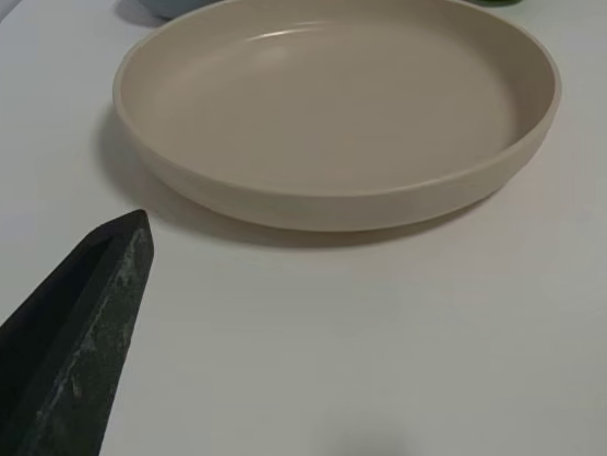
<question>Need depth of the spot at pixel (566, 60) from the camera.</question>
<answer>41.3 cm</answer>
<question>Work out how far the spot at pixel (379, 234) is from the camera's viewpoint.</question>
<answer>29.8 cm</answer>
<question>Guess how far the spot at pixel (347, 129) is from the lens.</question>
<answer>35.7 cm</answer>
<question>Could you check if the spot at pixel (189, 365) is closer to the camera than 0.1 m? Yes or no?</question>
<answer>No</answer>
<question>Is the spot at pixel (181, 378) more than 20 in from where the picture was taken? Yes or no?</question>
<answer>No</answer>
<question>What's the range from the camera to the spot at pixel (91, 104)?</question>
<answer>39.8 cm</answer>
